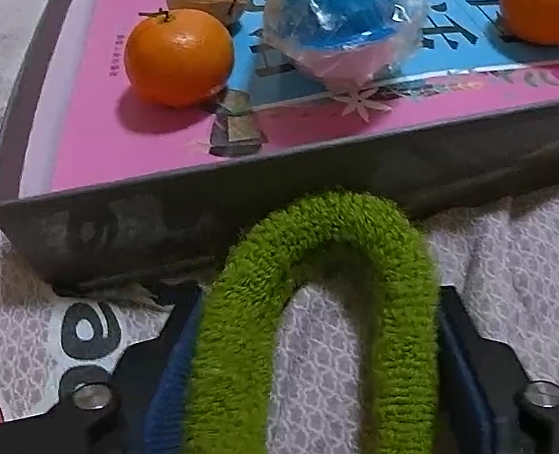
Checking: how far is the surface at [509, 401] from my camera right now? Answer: 7.6 cm
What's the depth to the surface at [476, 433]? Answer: 7.5 cm
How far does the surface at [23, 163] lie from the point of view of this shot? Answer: 13.1 cm
